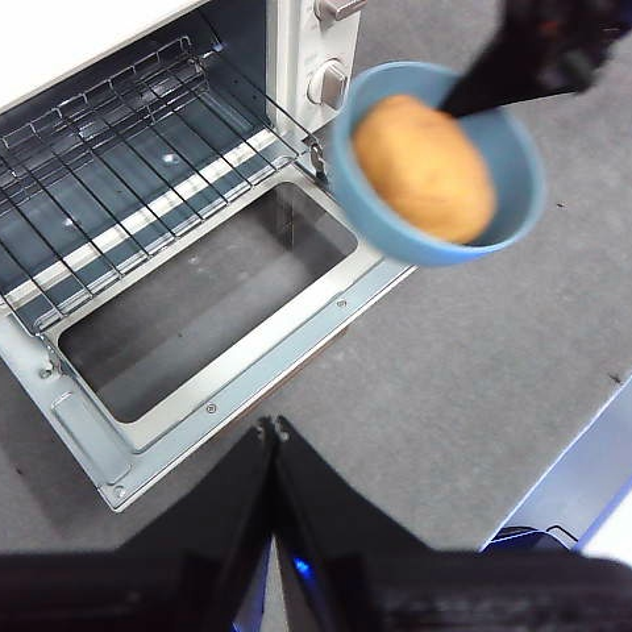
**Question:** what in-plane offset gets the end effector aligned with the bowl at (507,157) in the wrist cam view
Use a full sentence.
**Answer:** Lining the jaws up with the bowl at (507,157) requires a translation of 0.139m right and 0.035m up.

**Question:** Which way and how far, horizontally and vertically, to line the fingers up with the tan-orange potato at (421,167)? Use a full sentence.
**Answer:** The sideways and vertical offset from the gripper's axis to the tan-orange potato at (421,167) is 0.078m right and 0.034m up.

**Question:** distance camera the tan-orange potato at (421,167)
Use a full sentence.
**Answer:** The range from the camera to the tan-orange potato at (421,167) is 0.315m.

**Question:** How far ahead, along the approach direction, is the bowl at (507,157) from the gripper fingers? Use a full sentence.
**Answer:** The along-axis distance from the fingertips to the bowl at (507,157) works out to 0.262m.

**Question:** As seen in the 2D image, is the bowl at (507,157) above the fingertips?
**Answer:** Yes.

